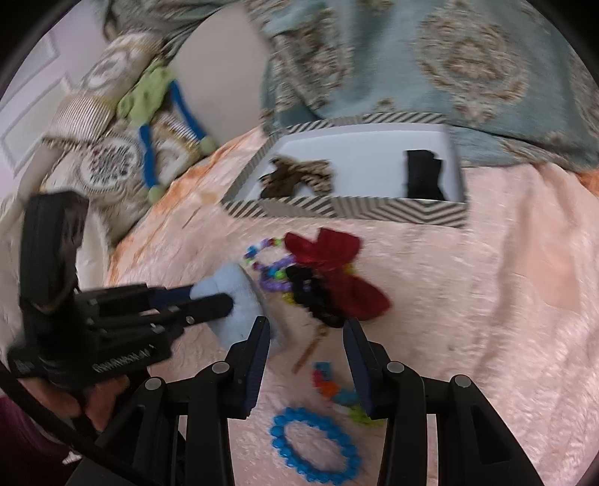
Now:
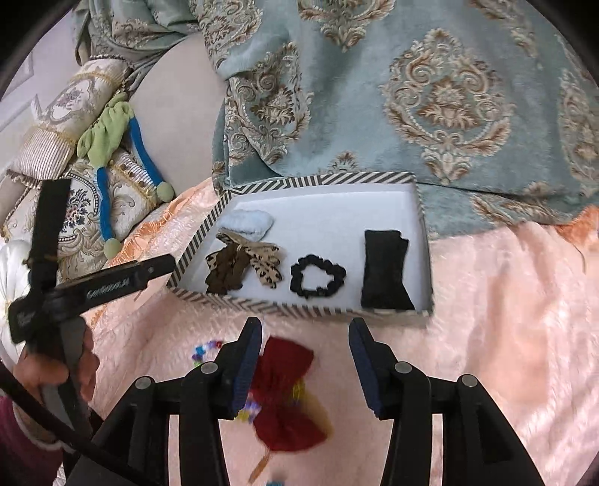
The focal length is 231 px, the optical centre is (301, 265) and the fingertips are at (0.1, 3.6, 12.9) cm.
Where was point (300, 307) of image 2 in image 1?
[352, 199]
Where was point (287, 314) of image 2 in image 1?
[338, 212]
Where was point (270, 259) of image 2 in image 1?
[322, 171]
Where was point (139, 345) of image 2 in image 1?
[187, 257]
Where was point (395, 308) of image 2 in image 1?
[436, 199]
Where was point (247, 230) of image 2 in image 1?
[298, 156]
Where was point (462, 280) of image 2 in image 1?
[492, 197]
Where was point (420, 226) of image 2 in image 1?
[453, 151]
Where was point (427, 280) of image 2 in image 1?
[461, 185]
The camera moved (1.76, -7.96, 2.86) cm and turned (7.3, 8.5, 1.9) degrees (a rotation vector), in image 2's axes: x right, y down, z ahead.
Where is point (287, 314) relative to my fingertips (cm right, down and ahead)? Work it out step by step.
Match in image 1: (338, 212)
Lens distortion: small
Without the rotation = (338, 212) rotated by (-7.3, -8.5, -1.9) degrees = (302, 242)
Disparity in y = 242 - 314 = -72 px
Pixels from centre = 242 - 265 = -23 px
Depth = (focal length * move down - pixels from centre * move ahead) / disparity = (231 * (-7.96) - (-23) * 2.86) / (-72) = (-1838.76 - (-65.78)) / (-72) = -1772.98 / (-72) = 24.6 cm
Right of the camera = (x - centre x) * depth / focal length = (287 - 301) * 24.6 / 231 = -1.5 cm
Down from the camera = (y - centre y) * depth / focal length = (314 - 265) * 24.6 / 231 = 5.2 cm
Offset = (right, down, depth) - fingertips = (-1.5, 5.2, 24.6) - (0.1, 3.6, 12.9) = (-1.6, 1.6, 11.7) cm
Would the fingertips close on that exact spot? no
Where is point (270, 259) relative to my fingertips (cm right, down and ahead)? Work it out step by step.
Match in image 1: (322, 171)
Lens distortion: too large to triangulate
Depth by eye: about 27.5 cm
Right of the camera = (x - centre x) * depth / focal length = (270 - 301) * 27.5 / 231 = -3.7 cm
Down from the camera = (y - centre y) * depth / focal length = (259 - 265) * 27.5 / 231 = -0.7 cm
Offset = (right, down, depth) - fingertips = (-3.7, -0.7, 27.5) - (0.1, 3.6, 12.9) = (-3.8, -4.3, 14.6) cm
Would the fingertips close on that exact spot? no
